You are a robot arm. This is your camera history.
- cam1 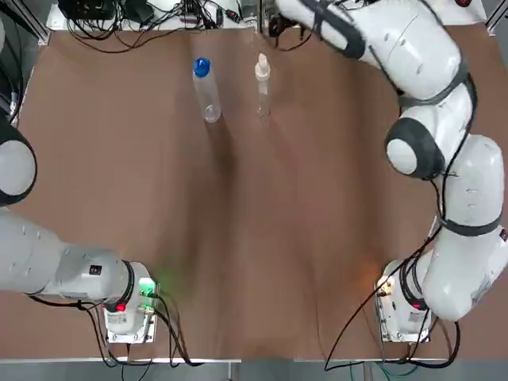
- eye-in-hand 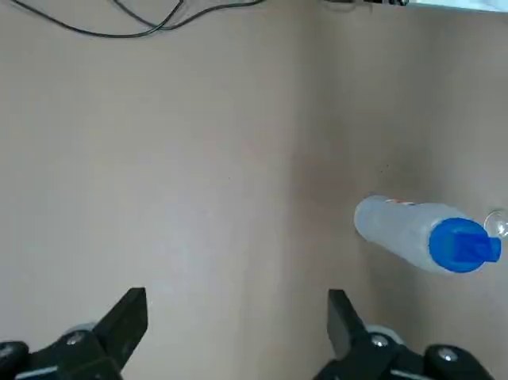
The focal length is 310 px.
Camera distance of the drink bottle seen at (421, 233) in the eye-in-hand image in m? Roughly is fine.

0.38 metres

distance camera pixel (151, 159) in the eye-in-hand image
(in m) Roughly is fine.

0.58 metres

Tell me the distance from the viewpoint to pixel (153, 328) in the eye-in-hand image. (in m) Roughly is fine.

0.59 metres

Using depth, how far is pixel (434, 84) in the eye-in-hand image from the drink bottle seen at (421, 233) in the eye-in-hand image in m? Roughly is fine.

0.35 metres

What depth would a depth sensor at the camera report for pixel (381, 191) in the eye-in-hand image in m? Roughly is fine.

0.58 metres

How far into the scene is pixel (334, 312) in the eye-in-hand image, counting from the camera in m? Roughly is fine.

0.12 metres

